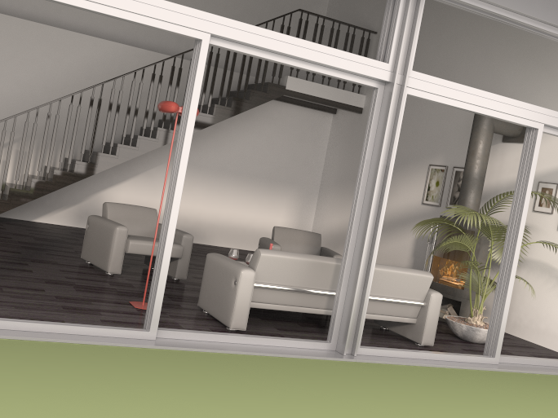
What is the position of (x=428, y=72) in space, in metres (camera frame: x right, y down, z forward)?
(2.24, -2.04, 10.80)

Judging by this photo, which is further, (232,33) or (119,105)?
(119,105)

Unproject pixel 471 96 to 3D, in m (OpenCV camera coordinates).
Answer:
(1.61, -0.95, 6.07)

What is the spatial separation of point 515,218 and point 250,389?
3.28 meters

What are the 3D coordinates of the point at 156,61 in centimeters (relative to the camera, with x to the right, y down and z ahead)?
(-200, -240, 1169)

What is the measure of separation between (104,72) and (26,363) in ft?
26.0

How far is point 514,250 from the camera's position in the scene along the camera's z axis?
6497 millimetres

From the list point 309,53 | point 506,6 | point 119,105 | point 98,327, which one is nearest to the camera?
point 98,327

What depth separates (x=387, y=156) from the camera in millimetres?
5790

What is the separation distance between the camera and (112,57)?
11382 millimetres

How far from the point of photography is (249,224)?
501 inches

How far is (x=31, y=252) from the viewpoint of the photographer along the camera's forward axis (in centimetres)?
814

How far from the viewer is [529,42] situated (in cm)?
903

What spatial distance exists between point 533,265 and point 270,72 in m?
6.89

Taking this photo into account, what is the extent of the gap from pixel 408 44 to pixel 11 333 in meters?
3.64

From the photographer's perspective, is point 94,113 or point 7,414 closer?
point 7,414

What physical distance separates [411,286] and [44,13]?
824cm

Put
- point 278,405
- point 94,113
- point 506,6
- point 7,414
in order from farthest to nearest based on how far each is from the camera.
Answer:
point 94,113 > point 506,6 > point 278,405 > point 7,414

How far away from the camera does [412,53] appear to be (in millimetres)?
5718

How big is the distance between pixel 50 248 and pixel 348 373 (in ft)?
15.7

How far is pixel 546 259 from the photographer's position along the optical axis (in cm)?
830

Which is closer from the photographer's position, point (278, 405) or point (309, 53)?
point (278, 405)

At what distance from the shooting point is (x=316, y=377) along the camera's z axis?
5012 mm
